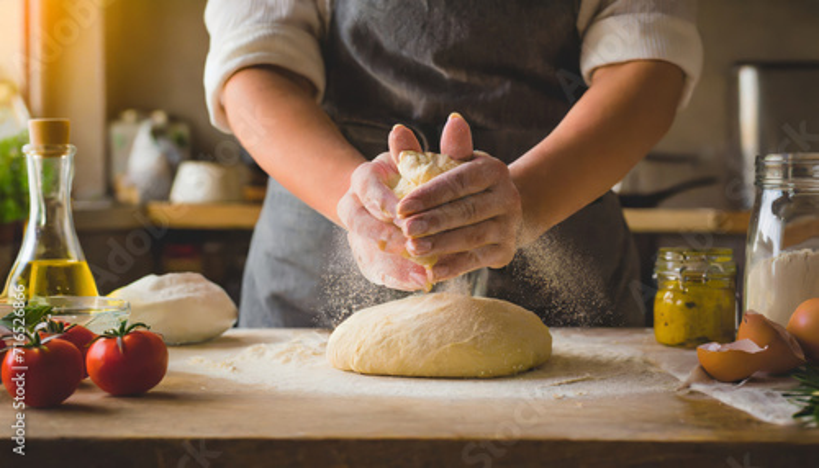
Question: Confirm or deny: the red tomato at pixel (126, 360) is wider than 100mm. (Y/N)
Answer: N

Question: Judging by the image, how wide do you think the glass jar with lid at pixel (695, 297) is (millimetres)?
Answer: 83mm

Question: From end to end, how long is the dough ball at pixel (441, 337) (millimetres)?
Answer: 217mm

